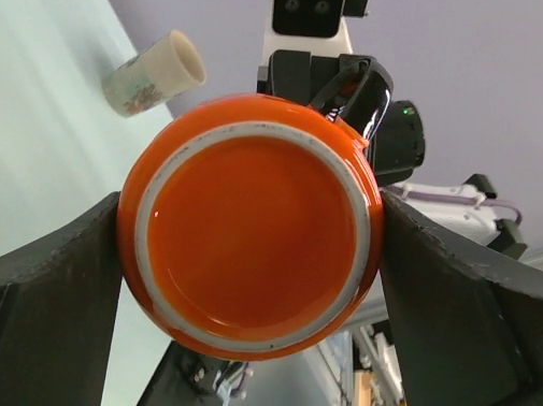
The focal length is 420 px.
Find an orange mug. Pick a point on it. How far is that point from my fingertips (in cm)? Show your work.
Where the fingertips would meet: pixel (255, 201), depth ≈ 14.9 cm
Orange mug: pixel (251, 212), depth ≈ 12.4 cm
Forward = object depth - fingertip depth = 12.4 - 14.9 = -2.5 cm
Right of the fingertips ≈ -0.1 cm
Down from the fingertips ≈ 0.0 cm
Distance = √(forward² + right² + down²) = √((-2.5)² + (-0.1)² + 0.0²) = 2.5 cm
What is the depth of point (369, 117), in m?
0.223
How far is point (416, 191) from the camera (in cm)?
42.0
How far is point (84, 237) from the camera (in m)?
0.106
